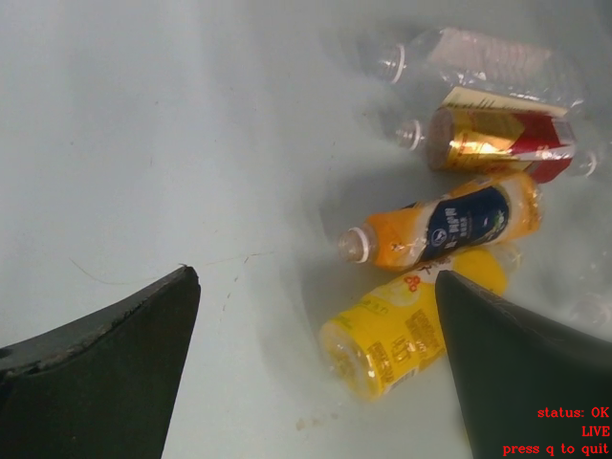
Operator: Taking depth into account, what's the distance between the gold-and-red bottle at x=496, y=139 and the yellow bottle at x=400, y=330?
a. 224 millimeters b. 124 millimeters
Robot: a
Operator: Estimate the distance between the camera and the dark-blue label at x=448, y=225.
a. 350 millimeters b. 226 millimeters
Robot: a
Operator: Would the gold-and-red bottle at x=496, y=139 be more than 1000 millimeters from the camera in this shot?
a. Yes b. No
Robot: b
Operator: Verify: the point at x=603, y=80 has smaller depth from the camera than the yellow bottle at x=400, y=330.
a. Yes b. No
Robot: b
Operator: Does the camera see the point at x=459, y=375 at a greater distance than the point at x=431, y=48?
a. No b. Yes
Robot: a
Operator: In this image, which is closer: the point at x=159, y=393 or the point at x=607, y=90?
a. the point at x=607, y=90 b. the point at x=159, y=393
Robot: b
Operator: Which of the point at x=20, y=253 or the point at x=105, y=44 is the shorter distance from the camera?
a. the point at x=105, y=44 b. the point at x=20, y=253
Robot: b
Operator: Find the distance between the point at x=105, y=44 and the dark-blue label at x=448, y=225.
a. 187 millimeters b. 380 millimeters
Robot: b
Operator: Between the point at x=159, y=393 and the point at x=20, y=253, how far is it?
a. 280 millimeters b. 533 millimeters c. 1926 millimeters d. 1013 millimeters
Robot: a
